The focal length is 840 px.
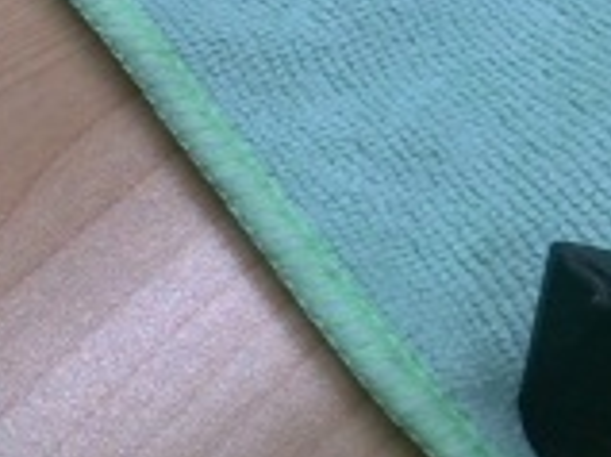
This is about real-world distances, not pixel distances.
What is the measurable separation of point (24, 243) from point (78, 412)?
0.024 metres

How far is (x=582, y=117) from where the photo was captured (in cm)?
11.6

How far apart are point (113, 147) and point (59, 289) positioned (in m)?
0.023

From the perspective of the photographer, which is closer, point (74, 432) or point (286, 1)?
point (74, 432)

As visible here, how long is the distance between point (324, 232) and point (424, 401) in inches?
0.89

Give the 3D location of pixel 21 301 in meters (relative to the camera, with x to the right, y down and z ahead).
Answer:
(-0.036, 0.009, 0.103)

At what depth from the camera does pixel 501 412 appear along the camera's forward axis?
9.5 cm

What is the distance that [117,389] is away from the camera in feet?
0.327

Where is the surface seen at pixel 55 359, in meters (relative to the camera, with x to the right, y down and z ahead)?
(-0.031, 0.016, 0.100)

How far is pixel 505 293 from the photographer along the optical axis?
0.102m

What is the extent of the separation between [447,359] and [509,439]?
1.1 centimetres

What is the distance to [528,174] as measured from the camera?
11.1 cm

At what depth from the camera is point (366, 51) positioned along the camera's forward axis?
11.7 centimetres

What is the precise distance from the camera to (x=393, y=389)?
0.099 m

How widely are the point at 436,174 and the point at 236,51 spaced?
0.031 m

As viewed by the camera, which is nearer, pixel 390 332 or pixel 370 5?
pixel 390 332

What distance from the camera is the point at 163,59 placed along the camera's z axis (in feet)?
0.397

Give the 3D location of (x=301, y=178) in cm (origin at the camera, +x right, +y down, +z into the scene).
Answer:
(-0.1, -0.6, 10.5)

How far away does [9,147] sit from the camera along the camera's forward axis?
0.113 m

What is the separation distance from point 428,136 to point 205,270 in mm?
33
